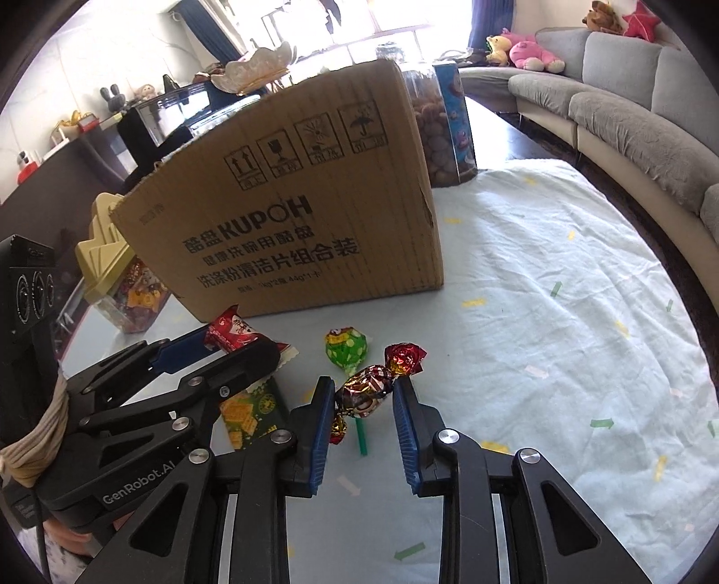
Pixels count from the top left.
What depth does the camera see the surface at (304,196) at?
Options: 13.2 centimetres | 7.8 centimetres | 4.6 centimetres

13.2 centimetres

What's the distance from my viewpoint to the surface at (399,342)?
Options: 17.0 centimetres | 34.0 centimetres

17.0 centimetres

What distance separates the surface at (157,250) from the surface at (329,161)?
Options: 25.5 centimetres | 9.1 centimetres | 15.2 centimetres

15.2 centimetres

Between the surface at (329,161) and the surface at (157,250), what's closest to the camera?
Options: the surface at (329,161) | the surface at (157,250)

the surface at (329,161)

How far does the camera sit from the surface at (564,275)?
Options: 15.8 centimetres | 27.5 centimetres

15.8 centimetres

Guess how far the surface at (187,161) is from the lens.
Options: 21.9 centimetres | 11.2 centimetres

11.2 centimetres

